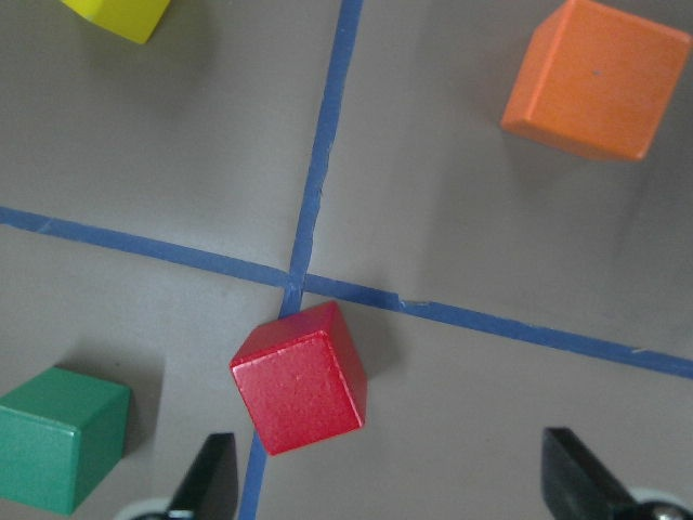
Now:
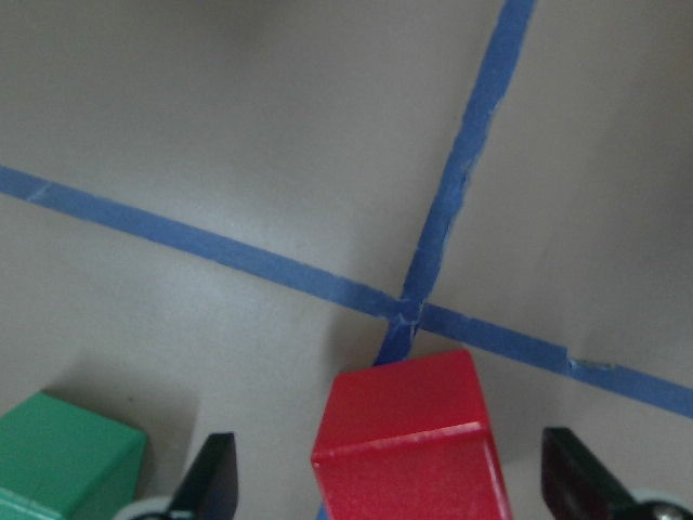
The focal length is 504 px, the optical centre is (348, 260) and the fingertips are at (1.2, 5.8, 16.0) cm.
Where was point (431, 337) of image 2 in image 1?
[312, 296]
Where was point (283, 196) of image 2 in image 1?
[207, 213]
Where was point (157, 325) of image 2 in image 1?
[131, 309]
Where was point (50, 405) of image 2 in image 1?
[60, 374]
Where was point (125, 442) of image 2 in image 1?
[115, 393]
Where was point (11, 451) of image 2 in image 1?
[38, 398]
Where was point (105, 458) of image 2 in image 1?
[102, 401]
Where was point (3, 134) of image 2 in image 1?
[18, 189]
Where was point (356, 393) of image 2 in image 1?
[262, 333]
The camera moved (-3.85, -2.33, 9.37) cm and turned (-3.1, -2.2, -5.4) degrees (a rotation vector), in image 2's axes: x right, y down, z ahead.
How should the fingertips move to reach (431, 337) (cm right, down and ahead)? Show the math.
Same point in image 1: (312, 296)
Lens distortion: small
With the camera's turn undone = (312, 296) rotated by (3.1, 2.2, 5.4) degrees = (330, 266)
Parallax in x = 330 - 431 = -101 px
Pixels from centre = 330 - 348 = -18 px
Depth = (focal length * move right - pixels from centre * move ahead) / parallax = (504 * (-3.85) - (-18) * 9.37) / (-101) = (-1940.4 - (-168.66)) / (-101) = -1771.74 / (-101) = 17.5 cm
Right of the camera = (x - centre x) * depth / focal length = (431 - 348) * 17.5 / 504 = 2.9 cm
Down from the camera = (y - centre y) * depth / focal length = (337 - 260) * 17.5 / 504 = 2.7 cm
Offset = (right, down, depth) - fingertips = (2.9, 2.7, 17.5) - (1.2, 5.8, 16.0) = (1.7, -3.1, 1.5) cm
Is that point where the fingertips would close? no
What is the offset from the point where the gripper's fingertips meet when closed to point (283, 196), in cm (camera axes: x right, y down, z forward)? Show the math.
Same point in image 1: (207, 213)
Lens distortion: small
With the camera's turn undone = (207, 213) rotated by (3.1, 2.2, 5.4) degrees = (233, 174)
Parallax in x = 233 - 283 = -50 px
Pixels from centre = 233 - 348 = -115 px
Depth = (focal length * move right - pixels from centre * move ahead) / parallax = (504 * (-3.85) - (-115) * 9.37) / (-50) = (-1940.4 - (-1077.55)) / (-50) = -862.85 / (-50) = 17.3 cm
Right of the camera = (x - centre x) * depth / focal length = (283 - 348) * 17.3 / 504 = -2.2 cm
Down from the camera = (y - centre y) * depth / focal length = (196 - 260) * 17.3 / 504 = -2.2 cm
Offset = (right, down, depth) - fingertips = (-2.2, -2.2, 17.3) - (1.2, 5.8, 16.0) = (-3.4, -8.0, 1.3) cm
Is that point where the fingertips would close? no
